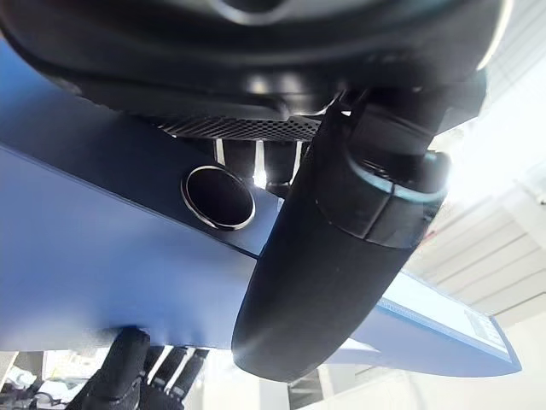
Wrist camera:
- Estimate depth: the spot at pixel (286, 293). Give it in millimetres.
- 64 mm
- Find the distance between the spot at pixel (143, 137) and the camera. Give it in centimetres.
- 9.4 cm
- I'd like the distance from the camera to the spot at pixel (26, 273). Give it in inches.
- 4.4 in
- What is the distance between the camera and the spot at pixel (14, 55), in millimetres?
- 77 mm
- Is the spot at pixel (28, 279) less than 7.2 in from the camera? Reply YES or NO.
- YES
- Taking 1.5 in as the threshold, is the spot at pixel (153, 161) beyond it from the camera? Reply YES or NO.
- YES
